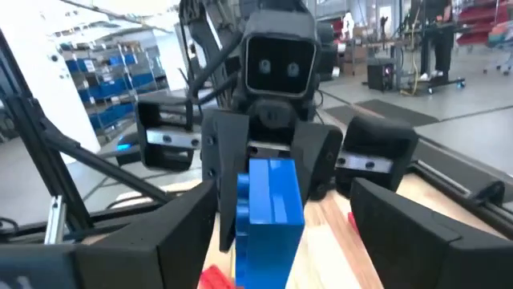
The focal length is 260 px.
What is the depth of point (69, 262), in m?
0.035
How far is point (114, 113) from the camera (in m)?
4.554
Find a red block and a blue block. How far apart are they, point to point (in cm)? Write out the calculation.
Red block: pixel (212, 274), depth ~ 37.0 cm
Blue block: pixel (269, 220), depth ~ 9.8 cm
Offset across the image ~ 17.3 cm
Depth offset = 37.0 - 9.8 = 27.2 cm
Straight-line distance = sqrt(offset across the image**2 + depth offset**2) = sqrt(17.3**2 + 27.2**2) = 32.2 cm
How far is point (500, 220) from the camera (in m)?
0.376
